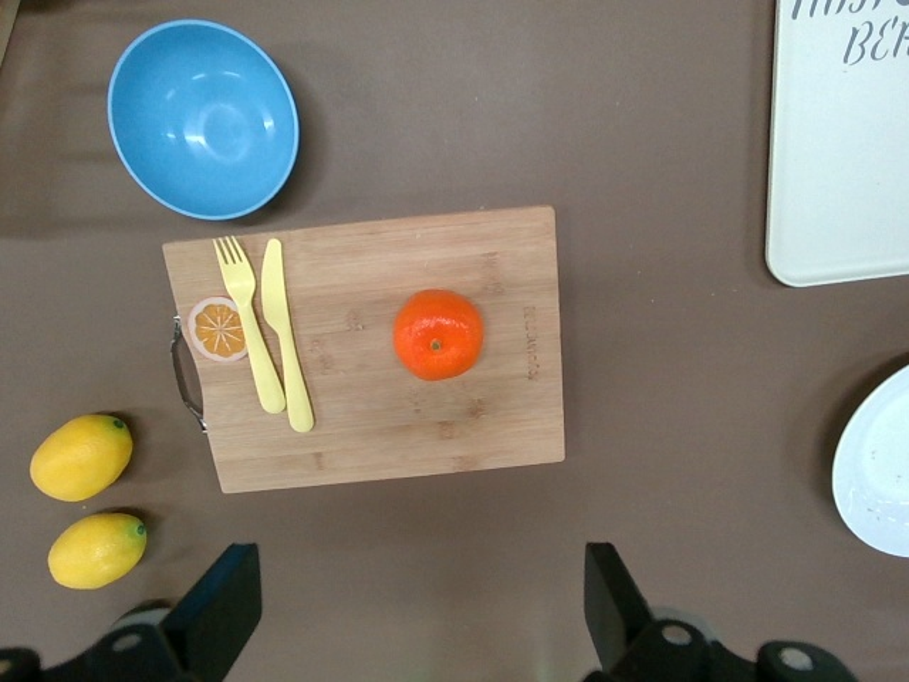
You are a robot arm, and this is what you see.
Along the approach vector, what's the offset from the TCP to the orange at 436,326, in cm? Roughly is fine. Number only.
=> 27
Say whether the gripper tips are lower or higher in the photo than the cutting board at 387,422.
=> Lower
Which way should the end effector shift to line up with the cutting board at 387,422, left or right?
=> left
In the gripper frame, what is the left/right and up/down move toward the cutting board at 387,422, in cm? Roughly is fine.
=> 6 to the left, 4 down
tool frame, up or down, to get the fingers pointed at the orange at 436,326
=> up
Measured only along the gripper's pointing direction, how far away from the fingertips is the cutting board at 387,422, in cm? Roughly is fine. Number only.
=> 34
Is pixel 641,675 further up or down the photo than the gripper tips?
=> Down
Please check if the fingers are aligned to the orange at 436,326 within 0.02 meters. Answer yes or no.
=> No
